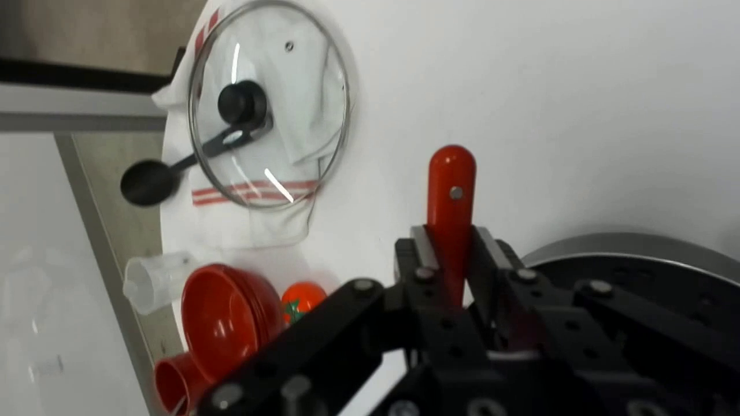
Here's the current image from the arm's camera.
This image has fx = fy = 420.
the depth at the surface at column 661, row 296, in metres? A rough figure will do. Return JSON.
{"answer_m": 0.28}
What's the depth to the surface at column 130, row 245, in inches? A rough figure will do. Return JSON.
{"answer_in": 100}
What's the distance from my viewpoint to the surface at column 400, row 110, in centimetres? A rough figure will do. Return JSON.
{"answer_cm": 43}
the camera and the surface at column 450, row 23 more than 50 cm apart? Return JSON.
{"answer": false}
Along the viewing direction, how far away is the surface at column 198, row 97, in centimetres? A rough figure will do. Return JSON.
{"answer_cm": 56}
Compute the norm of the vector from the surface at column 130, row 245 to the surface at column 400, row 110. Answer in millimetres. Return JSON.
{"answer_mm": 2575}
